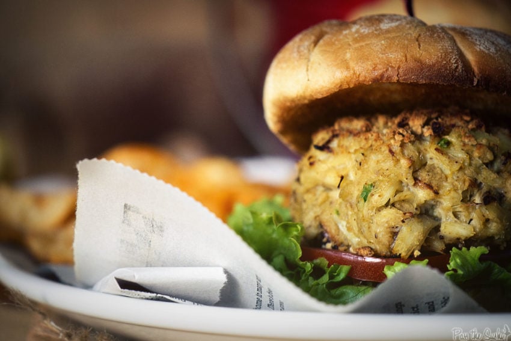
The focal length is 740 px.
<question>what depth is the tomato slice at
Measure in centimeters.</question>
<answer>27.1 cm.</answer>
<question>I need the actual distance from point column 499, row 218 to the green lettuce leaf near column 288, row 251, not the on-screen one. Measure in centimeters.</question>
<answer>8.2 cm.</answer>
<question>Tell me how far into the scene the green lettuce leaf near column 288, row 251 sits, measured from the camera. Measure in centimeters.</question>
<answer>29.9 cm.</answer>
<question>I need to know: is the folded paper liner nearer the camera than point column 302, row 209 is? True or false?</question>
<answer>True.</answer>
